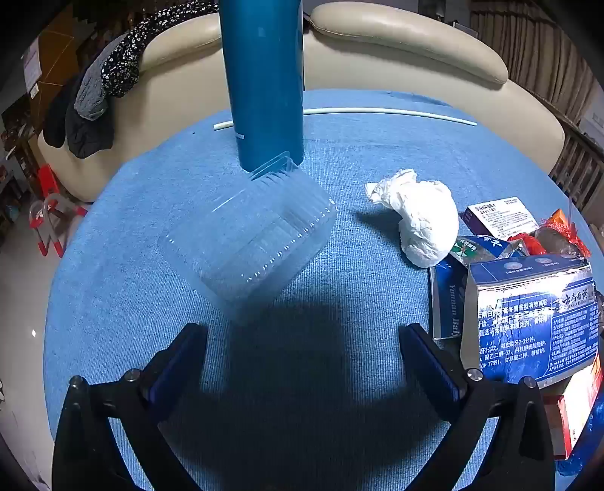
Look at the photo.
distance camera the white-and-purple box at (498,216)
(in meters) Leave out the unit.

0.149

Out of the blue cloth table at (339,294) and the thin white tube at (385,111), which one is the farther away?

thin white tube

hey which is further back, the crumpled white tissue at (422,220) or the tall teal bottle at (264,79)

tall teal bottle

